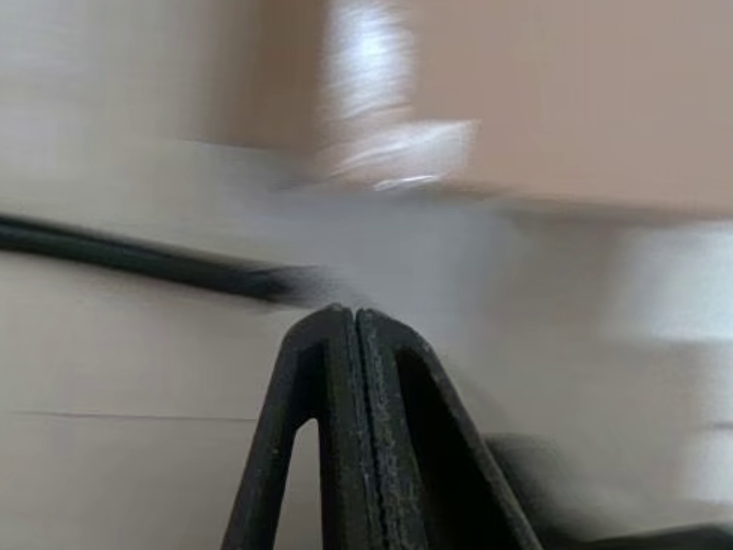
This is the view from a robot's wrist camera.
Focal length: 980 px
**Question:** For the spot at pixel (256,108) and the spot at pixel (703,466), which is farther from the camera?
**Answer:** spot at pixel (703,466)

**Question:** Which one is farther, camera-wise: the spot at pixel (464,290) or the spot at pixel (155,78)?
**Answer:** spot at pixel (464,290)

**Question:** The spot at pixel (159,90) — depth? (in inches) Number only.
**Answer:** 21.5

**Question:** The spot at pixel (176,41) or the spot at pixel (645,407): which one is nearer the camera?
**Answer:** spot at pixel (176,41)

**Question:** I'm wondering how far the spot at pixel (645,407) is from the spot at pixel (159,90). (in inches) Number only.
**Answer:** 17.2

**Question:** How far is the spot at pixel (703,466) to the spot at pixel (155,78)? (in inches) Number only.
**Answer:** 21.0

**Question:** How far apart, point to point, are the spot at pixel (464,290) and the spot at pixel (256,108)? (in inches) Number only.
**Answer:** 7.6

